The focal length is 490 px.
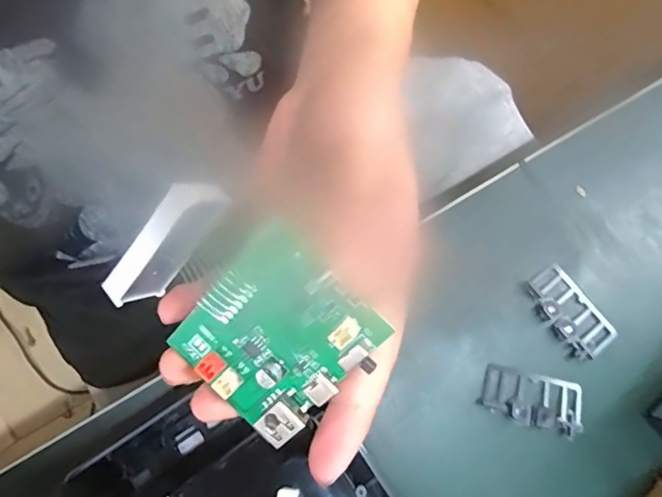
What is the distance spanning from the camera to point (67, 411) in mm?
1010

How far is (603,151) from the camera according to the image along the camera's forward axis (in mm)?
300

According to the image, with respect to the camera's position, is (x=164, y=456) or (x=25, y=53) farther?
(x=164, y=456)

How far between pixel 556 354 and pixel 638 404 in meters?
0.051

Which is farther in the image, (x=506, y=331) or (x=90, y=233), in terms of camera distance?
(x=90, y=233)

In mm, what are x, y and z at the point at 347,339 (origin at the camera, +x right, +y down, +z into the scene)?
(4, 24, 130)

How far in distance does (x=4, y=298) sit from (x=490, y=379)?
1.082m

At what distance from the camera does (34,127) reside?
0.916 feet

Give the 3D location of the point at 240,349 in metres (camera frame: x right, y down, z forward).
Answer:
(-0.027, 0.030, 0.147)

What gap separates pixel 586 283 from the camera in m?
0.284

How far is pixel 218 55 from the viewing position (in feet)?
0.995

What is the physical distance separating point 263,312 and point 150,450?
163mm

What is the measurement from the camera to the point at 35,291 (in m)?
0.434

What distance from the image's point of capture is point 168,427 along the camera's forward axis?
0.264 meters

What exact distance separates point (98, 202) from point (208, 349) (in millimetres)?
260

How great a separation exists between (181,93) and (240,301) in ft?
0.724

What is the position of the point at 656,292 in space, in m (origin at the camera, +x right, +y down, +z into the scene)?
(0.186, 0.025, 0.281)

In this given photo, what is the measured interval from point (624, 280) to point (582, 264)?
25 mm

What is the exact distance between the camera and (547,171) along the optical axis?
11.69 inches

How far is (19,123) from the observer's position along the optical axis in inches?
10.60

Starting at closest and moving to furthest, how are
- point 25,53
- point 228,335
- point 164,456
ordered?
point 228,335 → point 25,53 → point 164,456

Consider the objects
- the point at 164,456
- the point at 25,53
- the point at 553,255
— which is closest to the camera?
the point at 25,53
